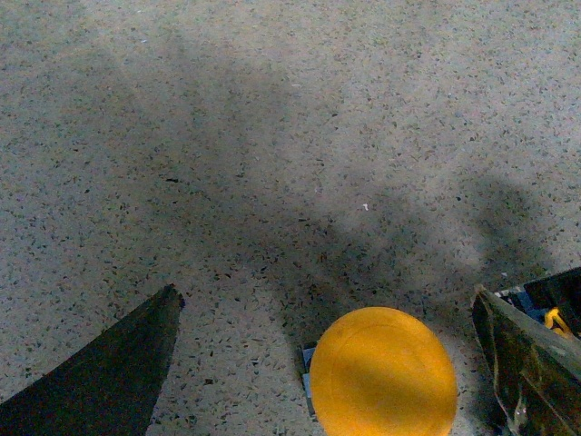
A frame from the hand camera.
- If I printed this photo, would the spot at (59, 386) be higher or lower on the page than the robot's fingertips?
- Lower.
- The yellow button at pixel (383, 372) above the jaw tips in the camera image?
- Nope.
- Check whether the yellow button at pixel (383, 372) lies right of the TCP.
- Yep.
